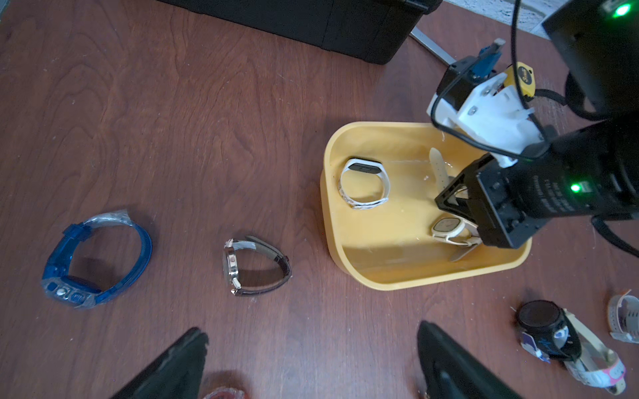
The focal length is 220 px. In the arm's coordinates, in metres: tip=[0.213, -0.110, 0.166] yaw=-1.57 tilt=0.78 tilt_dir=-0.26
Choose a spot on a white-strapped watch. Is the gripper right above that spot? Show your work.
White-strapped watch: at (356, 164)
Going straight down, the gripper lands at: (280, 293)
Offset right in the picture: about 0.088 m
Offset up in the picture: about 0.145 m
Picture right, in the arm's axes = (cos(yaw), sin(yaw)) = (cos(-1.57), sin(-1.57)) = (0.001, -1.000)
Picture up, in the arm's axes = (-sin(yaw), cos(yaw)) = (1.000, 0.001)
Move = offset right * picture right + offset up * picture up = 0.088 * (0.001, -1.000) + 0.145 * (1.000, 0.001) = (0.145, -0.088) m
Goal = tip + move = (0.213, -0.110) + (0.145, -0.088) = (0.358, -0.198) m
Length of the move = sqrt(0.145^2 + (-0.088)^2) = 0.170 m
Lined up (within 0.02 m)? 0.170 >= 0.02, so no
